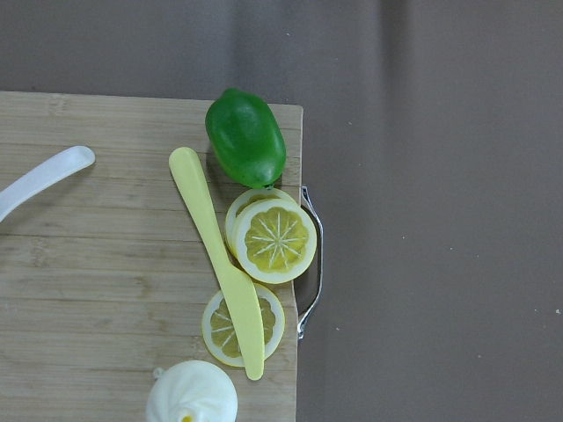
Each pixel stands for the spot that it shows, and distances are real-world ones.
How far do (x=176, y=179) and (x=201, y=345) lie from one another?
12.1 centimetres

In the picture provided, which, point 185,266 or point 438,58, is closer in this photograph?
point 185,266

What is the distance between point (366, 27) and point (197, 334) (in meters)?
0.283

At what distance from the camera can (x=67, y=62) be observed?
1.076 ft

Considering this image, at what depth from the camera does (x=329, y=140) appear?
1.088 feet

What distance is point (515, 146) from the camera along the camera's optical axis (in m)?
0.339

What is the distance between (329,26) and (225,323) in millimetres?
256

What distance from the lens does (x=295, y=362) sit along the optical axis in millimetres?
292

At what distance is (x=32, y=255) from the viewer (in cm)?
29.3

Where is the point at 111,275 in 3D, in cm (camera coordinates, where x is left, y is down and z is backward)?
(12.4, 4.8, -29.4)

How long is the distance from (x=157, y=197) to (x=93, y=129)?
0.235 ft

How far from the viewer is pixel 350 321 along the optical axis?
314mm

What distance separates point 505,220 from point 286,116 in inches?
7.73

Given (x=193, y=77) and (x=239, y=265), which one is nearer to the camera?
(x=239, y=265)

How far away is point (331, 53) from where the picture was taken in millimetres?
342

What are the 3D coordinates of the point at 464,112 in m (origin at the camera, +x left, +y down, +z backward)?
(-0.152, -0.081, -0.340)

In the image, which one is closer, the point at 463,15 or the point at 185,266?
the point at 185,266

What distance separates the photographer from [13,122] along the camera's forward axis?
304 mm

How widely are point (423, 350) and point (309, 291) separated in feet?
0.326

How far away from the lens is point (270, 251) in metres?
0.285

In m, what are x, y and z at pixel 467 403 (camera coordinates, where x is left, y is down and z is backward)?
(-0.141, 0.148, -0.310)
